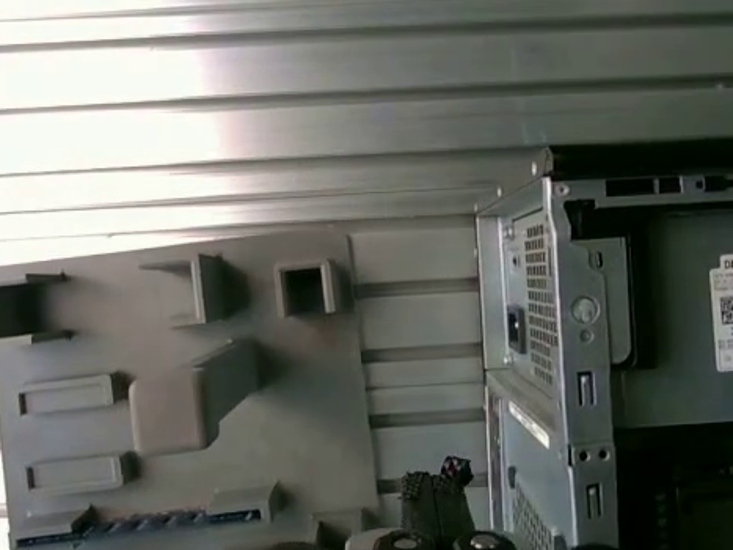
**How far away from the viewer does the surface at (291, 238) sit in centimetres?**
37cm.

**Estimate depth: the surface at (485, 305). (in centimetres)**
37cm.

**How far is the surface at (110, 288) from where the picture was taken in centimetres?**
37cm.

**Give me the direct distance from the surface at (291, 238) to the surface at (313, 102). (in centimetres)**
8cm.

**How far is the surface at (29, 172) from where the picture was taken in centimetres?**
38cm.

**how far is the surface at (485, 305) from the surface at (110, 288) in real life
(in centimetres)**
22cm.

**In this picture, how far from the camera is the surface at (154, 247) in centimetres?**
38cm.

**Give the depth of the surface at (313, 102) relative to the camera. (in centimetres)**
38cm.

